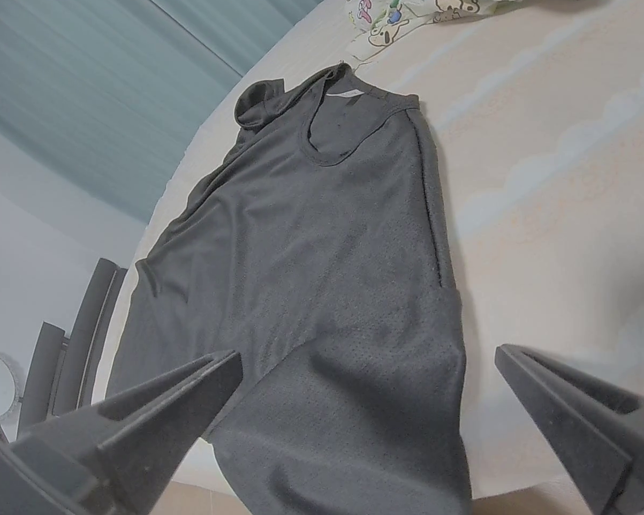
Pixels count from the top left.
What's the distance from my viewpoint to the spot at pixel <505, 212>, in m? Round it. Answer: 0.10 meters
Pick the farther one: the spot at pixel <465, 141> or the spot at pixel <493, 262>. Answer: the spot at pixel <465, 141>
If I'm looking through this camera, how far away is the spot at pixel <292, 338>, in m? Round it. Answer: 0.16 meters
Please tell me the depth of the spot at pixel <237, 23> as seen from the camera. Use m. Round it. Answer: 1.16 meters
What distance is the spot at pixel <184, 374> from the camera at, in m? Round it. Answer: 0.08 meters
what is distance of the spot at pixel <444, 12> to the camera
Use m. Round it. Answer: 0.17 meters
